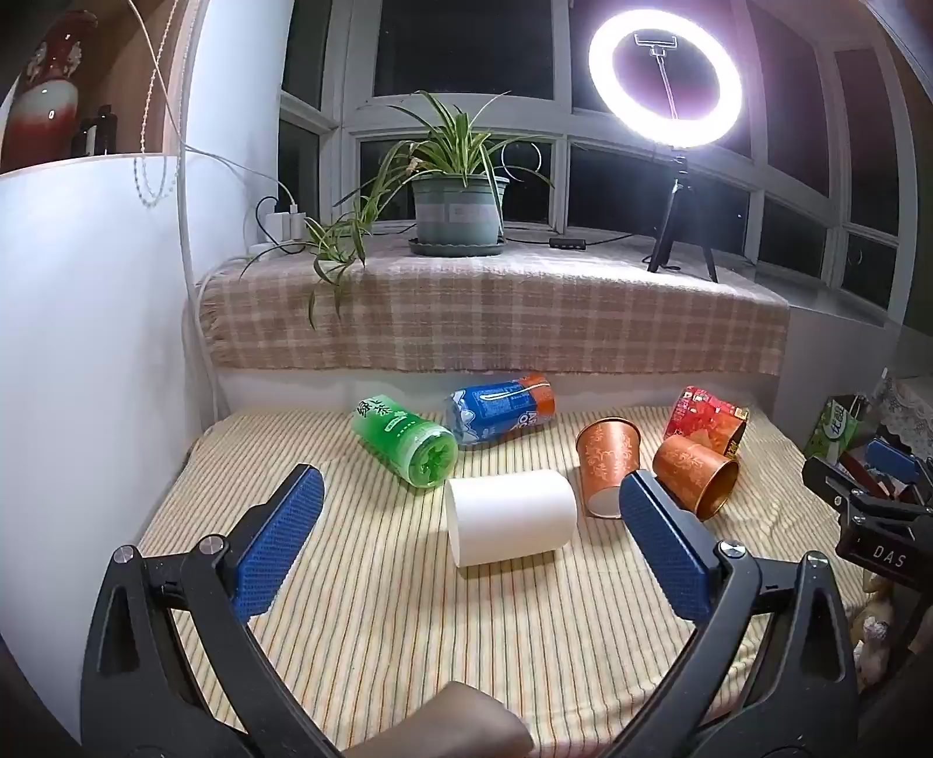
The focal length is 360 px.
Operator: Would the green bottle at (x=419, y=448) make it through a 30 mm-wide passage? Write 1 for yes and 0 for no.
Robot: 0
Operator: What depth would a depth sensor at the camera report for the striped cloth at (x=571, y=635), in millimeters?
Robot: 205 mm
